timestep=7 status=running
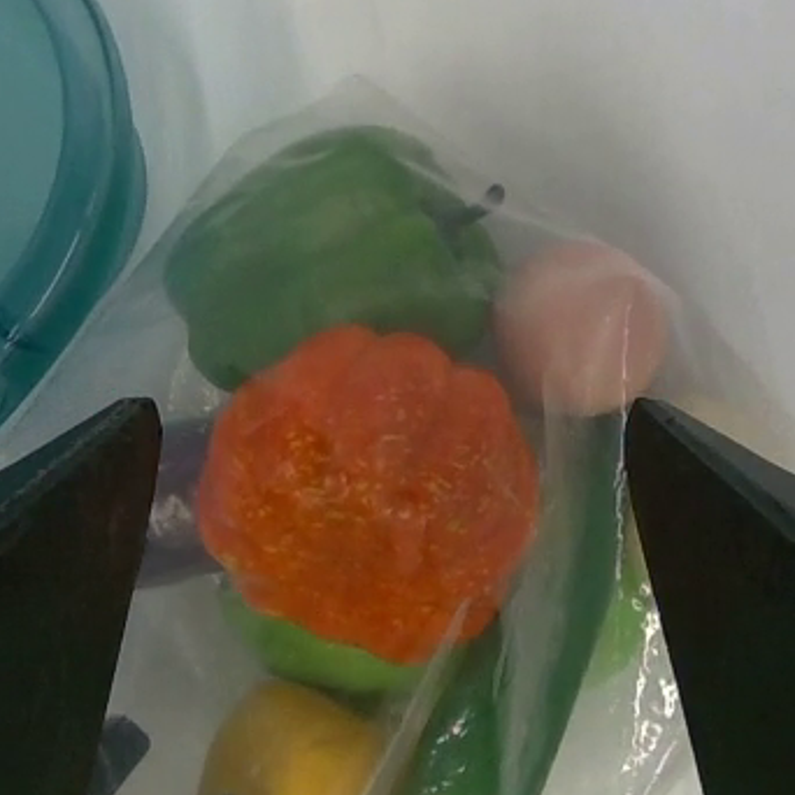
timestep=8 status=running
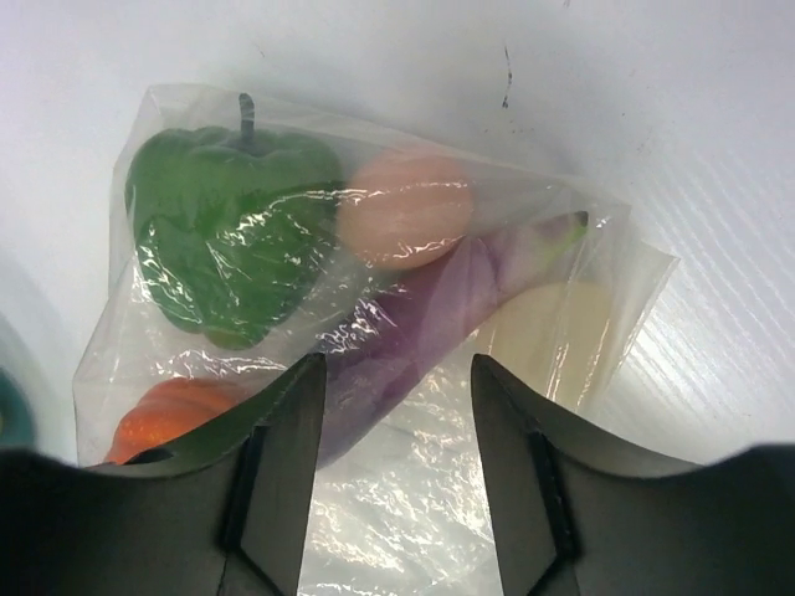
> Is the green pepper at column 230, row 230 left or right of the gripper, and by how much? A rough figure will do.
6 cm to the left
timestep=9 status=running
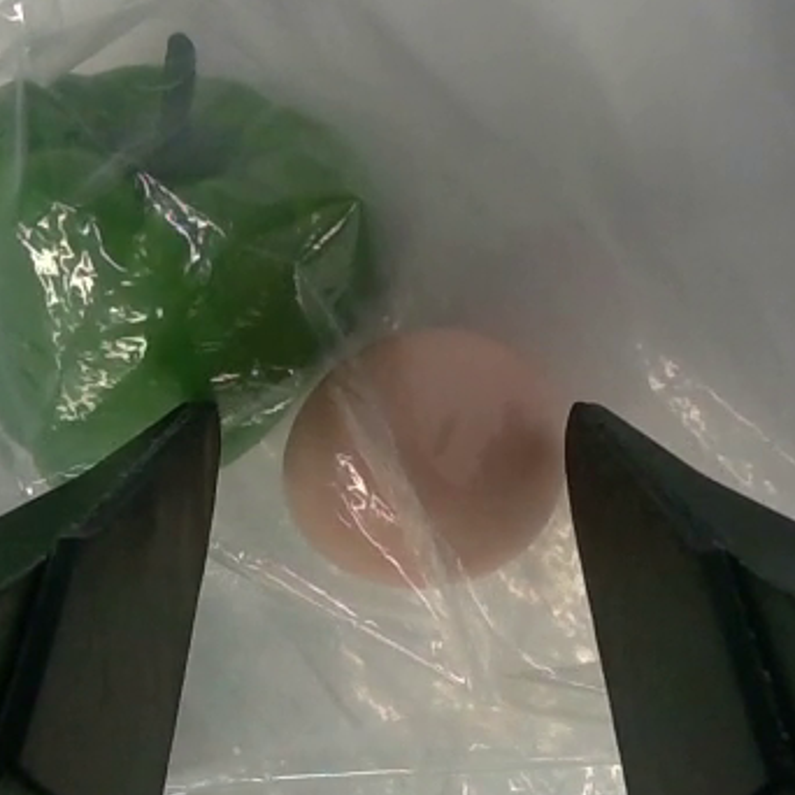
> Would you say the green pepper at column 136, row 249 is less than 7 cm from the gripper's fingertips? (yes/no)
Yes
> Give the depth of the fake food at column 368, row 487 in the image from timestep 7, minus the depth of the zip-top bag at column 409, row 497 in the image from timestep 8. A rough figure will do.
-4 cm
